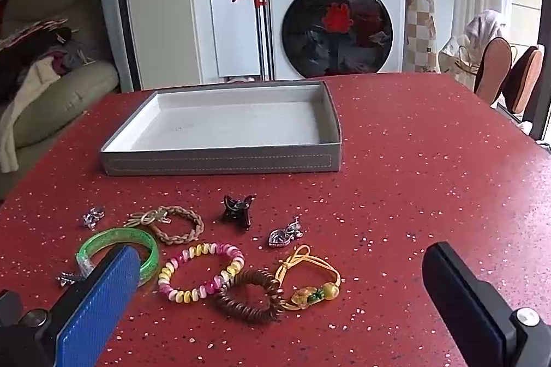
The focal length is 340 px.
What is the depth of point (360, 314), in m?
0.215
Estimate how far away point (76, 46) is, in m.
1.200
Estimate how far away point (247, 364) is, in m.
0.187
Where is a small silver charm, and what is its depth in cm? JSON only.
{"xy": [277, 239], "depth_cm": 28.3}
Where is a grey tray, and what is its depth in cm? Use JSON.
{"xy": [281, 126], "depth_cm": 47.6}
